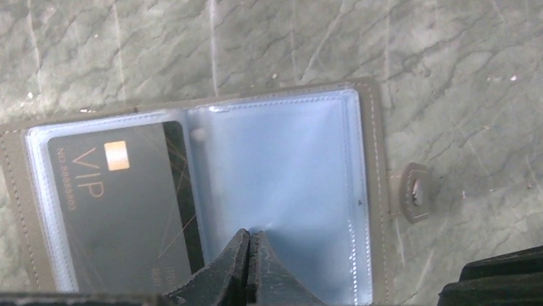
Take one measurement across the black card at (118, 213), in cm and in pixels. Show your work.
Real size ≈ 5.5 cm
Edges: (64, 222), (193, 201)
Size in pixels = sqrt((193 - 64)^2 + (222 - 201)^2) = 131 px
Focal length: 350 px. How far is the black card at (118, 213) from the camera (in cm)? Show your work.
Distance = focal length * real size / size in pixels = 350 * 5.5 / 131 = 14.7 cm
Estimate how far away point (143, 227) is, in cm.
14.3
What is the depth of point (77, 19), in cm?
14.3
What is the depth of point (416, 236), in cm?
16.2
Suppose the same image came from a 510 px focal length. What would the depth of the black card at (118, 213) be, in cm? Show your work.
Distance = focal length * real size / size in pixels = 510 * 5.5 / 131 = 21.4 cm
